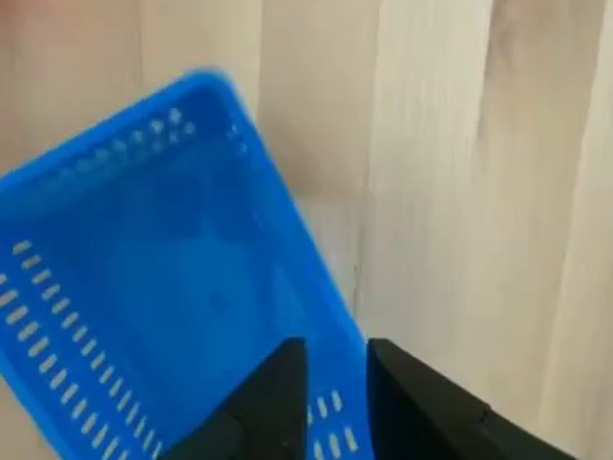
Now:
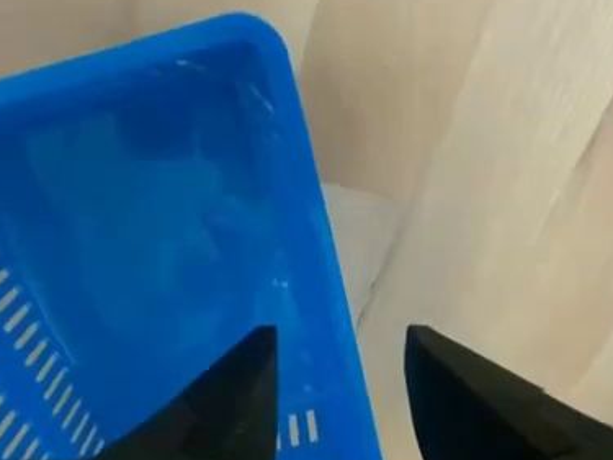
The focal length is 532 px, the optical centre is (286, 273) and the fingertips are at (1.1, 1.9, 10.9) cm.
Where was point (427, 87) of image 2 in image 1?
[349, 109]
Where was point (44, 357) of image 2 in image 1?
[113, 378]
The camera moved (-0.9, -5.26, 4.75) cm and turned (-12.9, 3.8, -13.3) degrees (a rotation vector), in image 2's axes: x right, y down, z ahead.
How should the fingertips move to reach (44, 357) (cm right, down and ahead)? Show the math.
In image 1: (113, 378)
Lens distortion: small
Without the rotation = (113, 378) rotated by (12.9, -3.8, 13.3) degrees = (69, 212)
Parallax in y = 212 − 357 = -145 px
Pixels from centre = 212 − 273 = -61 px
Depth = (focal length × move down − pixels from centre × move ahead) ÷ parallax = (532 × (-5.26) − (-61) × 4.75) ÷ (-145) = (-2798.32 − (-289.75)) ÷ (-145) = -2508.57 ÷ (-145) = 17.3 cm
Right of the camera = (x − centre x) × depth ÷ focal length = (44 − 286) × 17.3 ÷ 532 = -7.9 cm
Down from the camera = (y − centre y) × depth ÷ focal length = (357 − 273) × 17.3 ÷ 532 = 2.7 cm
Offset = (right, down, depth) − fingertips = (-7.9, 2.7, 17.3) − (1.1, 1.9, 10.9) = (-9.0, 0.8, 6.4) cm
Between the fingers? no
